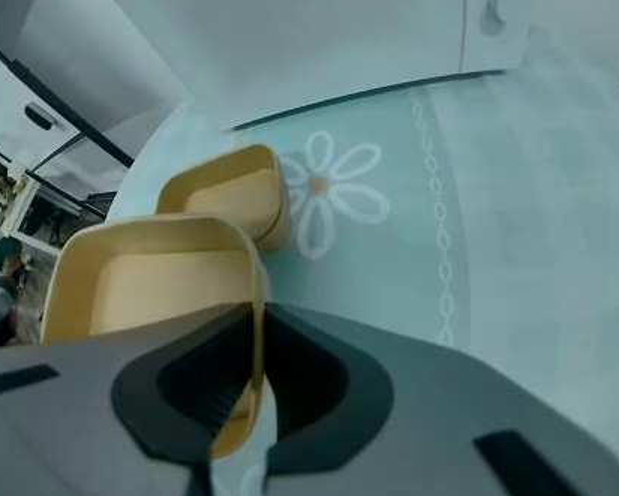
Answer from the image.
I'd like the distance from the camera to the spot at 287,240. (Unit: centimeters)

Estimated at 23.4 cm.

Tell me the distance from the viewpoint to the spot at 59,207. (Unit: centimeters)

174.2 cm from the camera.

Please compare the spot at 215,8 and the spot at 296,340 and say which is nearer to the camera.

The spot at 296,340 is the nearer one.

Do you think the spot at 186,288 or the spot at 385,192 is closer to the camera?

The spot at 186,288 is nearer.

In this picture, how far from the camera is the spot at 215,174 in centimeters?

About 24.9 cm.

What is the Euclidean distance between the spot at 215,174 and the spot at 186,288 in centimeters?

That's roughly 16.2 cm.

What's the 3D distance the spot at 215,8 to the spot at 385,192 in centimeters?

approx 26.2 cm

